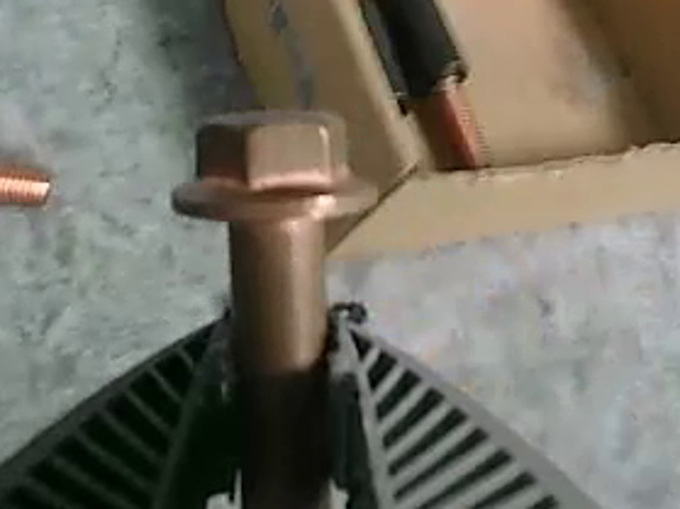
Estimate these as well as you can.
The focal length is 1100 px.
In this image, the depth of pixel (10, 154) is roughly 10.5 inches.
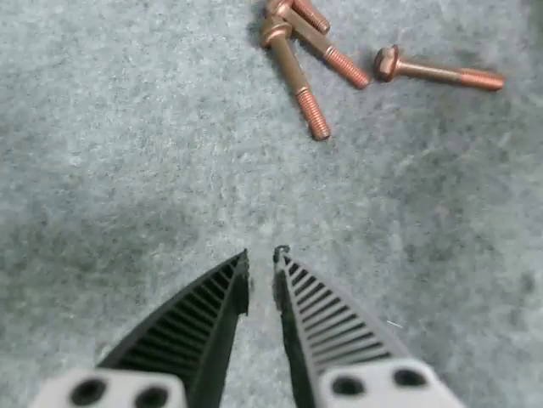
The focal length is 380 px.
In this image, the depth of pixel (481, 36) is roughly 9.2 inches.
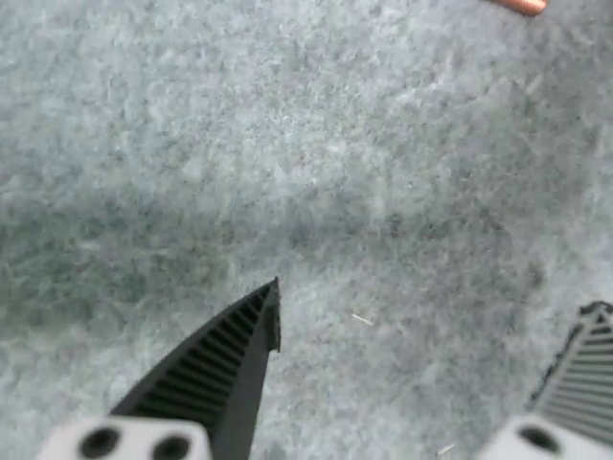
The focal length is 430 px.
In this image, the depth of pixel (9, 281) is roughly 5.3 inches.
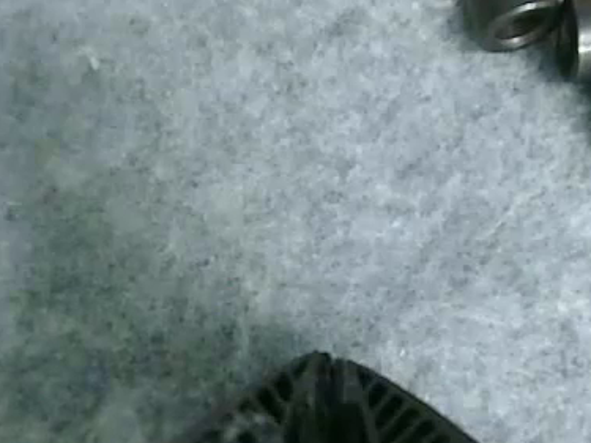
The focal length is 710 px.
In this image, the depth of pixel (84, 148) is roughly 6.3 inches.
